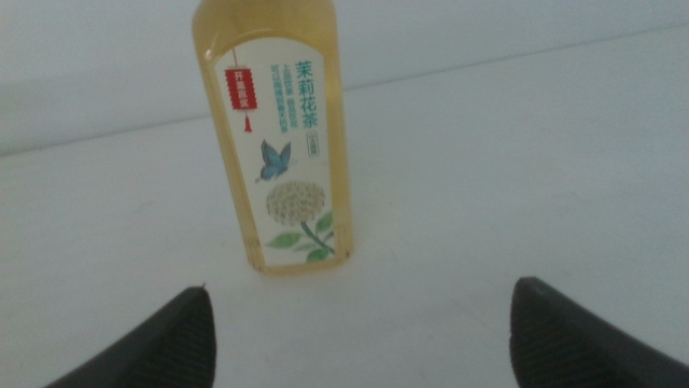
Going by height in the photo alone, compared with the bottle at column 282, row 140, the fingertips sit lower.
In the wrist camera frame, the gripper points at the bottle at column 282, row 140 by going up.
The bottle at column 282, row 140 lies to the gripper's left.
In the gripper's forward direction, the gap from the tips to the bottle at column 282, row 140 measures 11.0 cm.
